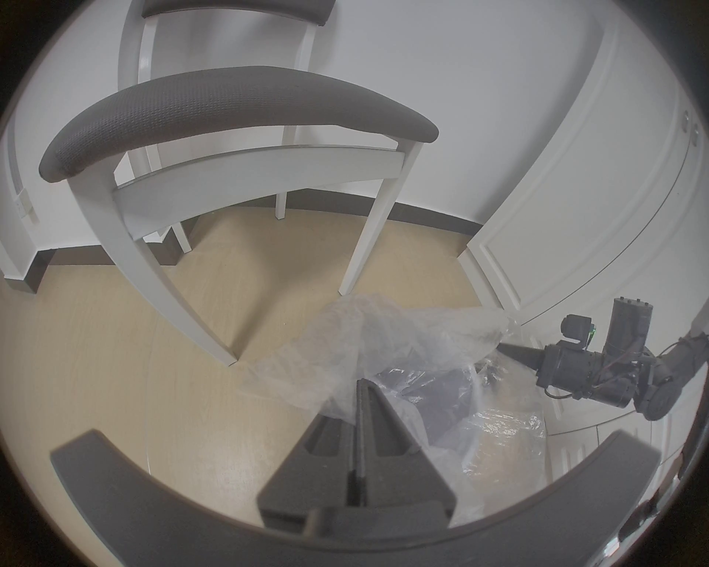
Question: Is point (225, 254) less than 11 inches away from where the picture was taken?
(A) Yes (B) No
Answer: B

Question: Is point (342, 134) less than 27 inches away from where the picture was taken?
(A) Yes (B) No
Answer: A

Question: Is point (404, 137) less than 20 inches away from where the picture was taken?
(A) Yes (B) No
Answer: A

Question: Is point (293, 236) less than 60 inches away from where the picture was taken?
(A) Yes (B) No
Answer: A

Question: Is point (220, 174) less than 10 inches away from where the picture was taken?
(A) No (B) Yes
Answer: B

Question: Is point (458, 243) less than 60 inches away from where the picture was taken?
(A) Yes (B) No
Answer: A

